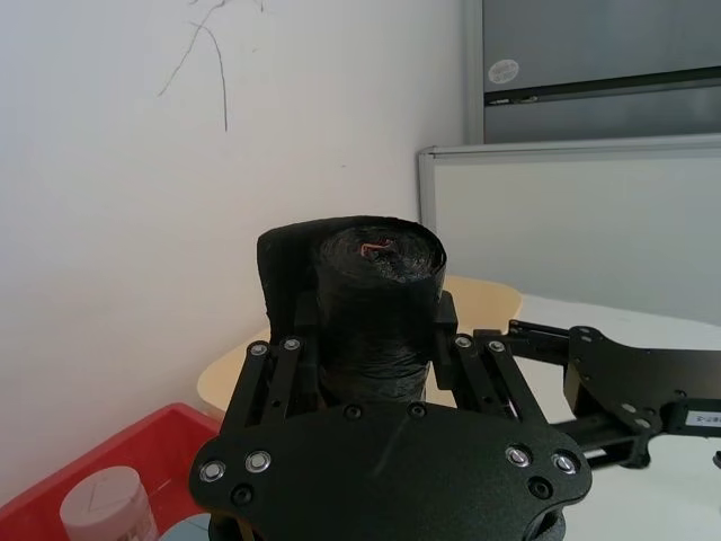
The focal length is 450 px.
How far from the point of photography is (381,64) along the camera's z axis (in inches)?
26.04

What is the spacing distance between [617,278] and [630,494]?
0.418 meters

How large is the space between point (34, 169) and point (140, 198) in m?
0.085

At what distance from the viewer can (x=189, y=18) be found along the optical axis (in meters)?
0.403

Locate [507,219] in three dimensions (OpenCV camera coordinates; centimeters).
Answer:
(25.6, -9.1, 76.5)

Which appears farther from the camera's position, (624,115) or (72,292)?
(624,115)

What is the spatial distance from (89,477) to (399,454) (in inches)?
11.97

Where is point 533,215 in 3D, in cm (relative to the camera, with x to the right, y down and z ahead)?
(29.1, -9.4, 74.0)

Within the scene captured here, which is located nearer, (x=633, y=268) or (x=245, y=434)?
(x=245, y=434)

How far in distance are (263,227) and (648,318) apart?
0.589 metres

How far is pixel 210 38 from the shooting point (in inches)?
16.72

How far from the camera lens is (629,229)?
0.675 m

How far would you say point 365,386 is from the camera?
164 millimetres

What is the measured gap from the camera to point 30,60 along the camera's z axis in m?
0.316

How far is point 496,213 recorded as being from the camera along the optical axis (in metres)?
0.771

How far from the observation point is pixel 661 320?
0.666 meters

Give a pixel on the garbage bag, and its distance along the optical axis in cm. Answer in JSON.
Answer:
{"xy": [377, 293], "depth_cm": 15.2}

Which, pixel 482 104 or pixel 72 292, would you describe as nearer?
pixel 72 292
